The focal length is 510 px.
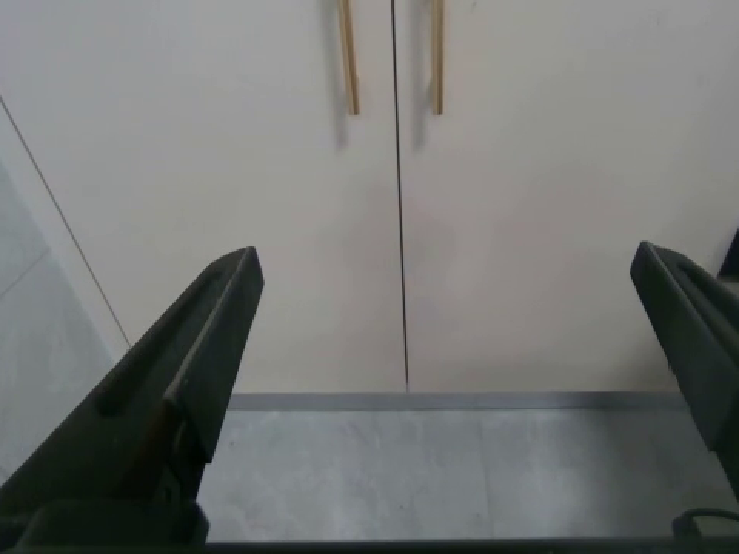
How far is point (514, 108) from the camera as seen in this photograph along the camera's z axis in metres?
0.458

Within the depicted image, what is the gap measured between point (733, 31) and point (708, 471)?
61.4 centimetres

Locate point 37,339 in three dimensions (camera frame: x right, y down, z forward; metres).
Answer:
(-0.364, 0.069, 0.585)

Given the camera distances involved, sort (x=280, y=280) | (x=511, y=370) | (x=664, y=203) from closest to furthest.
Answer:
(x=664, y=203) → (x=280, y=280) → (x=511, y=370)

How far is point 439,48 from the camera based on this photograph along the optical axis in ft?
1.333

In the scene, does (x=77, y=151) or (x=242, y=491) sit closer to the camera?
(x=77, y=151)

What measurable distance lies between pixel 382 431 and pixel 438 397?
105 millimetres

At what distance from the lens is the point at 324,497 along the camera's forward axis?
0.744 m

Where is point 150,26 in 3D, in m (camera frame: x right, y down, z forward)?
(-0.182, -0.209, 0.438)

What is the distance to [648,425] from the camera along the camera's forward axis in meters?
0.765

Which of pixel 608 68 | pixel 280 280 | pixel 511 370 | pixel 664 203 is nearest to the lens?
pixel 608 68

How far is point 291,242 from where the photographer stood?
0.572 m

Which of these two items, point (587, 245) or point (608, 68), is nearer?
point (608, 68)

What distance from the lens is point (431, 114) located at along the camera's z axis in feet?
1.534

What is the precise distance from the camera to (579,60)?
426mm

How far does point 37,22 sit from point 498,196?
1.423 ft

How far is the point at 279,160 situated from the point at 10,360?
1.150 ft

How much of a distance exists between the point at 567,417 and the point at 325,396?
39.5cm

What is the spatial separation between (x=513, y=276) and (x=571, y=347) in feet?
0.503

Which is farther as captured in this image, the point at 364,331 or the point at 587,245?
the point at 364,331

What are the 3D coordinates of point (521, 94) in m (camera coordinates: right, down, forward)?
(0.138, -0.165, 0.449)

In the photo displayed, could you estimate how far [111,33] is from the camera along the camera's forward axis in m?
0.445

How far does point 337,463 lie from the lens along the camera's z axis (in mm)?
783
